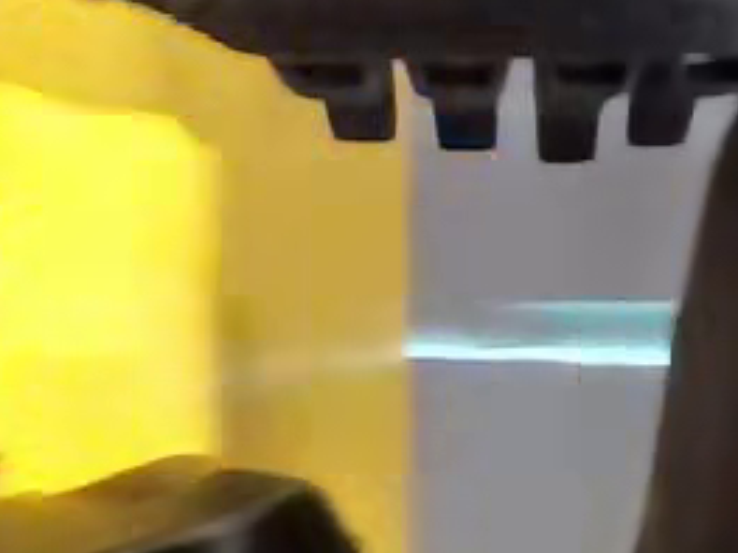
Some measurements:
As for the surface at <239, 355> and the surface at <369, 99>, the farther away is the surface at <239, 355>.
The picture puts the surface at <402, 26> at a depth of 7.4 cm.
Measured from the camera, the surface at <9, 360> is 16.2 cm away.
